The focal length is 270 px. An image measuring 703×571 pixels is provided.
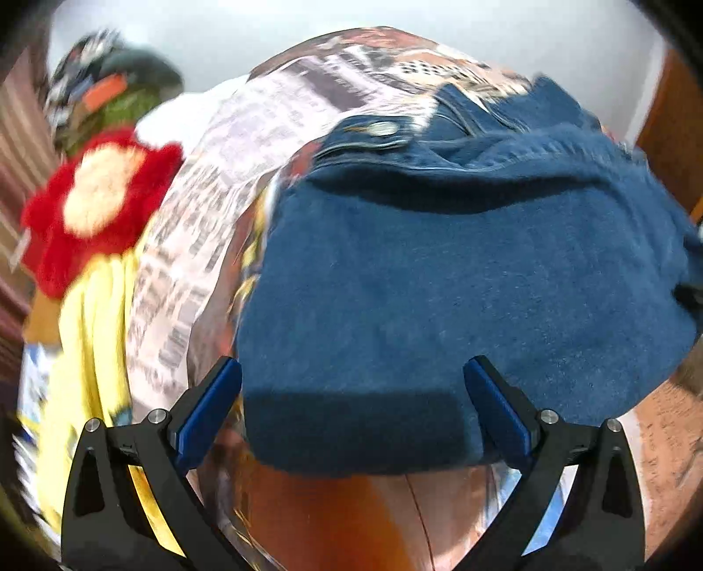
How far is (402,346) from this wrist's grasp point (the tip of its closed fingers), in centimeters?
2.8

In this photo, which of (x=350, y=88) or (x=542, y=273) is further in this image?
(x=350, y=88)

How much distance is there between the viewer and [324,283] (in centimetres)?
13.3

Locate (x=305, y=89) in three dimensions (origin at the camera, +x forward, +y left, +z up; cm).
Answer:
(31.3, 6.7, 27.9)

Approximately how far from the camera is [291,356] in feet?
0.38

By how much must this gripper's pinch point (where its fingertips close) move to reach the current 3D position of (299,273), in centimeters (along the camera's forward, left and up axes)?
(0.5, 2.6, 3.9)

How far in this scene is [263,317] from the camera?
12.5cm

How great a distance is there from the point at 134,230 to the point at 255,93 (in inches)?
10.24

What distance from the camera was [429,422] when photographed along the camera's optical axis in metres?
0.10

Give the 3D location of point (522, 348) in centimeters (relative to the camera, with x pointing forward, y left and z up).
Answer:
(10.7, -8.1, -3.1)

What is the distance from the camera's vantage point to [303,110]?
0.30 meters

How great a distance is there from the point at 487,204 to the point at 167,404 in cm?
23.2

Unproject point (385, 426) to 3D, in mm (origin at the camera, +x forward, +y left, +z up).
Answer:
(100, -14, -59)

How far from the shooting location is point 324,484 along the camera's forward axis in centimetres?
11.5

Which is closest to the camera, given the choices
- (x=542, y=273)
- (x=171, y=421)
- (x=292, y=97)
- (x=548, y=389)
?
(x=171, y=421)

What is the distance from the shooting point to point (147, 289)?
153 millimetres

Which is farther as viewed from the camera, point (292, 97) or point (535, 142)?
point (292, 97)

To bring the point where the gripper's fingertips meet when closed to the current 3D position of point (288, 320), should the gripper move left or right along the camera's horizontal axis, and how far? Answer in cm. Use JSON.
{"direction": "left", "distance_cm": 3.0}

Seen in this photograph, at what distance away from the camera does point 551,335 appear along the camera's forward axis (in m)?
0.11

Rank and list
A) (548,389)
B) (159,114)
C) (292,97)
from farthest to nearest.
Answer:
(159,114), (292,97), (548,389)

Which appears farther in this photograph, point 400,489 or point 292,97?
point 292,97

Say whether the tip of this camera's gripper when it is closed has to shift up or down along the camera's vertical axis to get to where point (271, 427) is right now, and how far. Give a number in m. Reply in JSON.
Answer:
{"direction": "down", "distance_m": 0.029}

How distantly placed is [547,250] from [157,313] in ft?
0.83

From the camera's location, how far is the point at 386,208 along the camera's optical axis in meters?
0.16

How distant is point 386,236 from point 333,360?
7.4cm

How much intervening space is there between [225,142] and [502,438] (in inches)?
13.82

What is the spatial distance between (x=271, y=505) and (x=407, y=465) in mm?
84
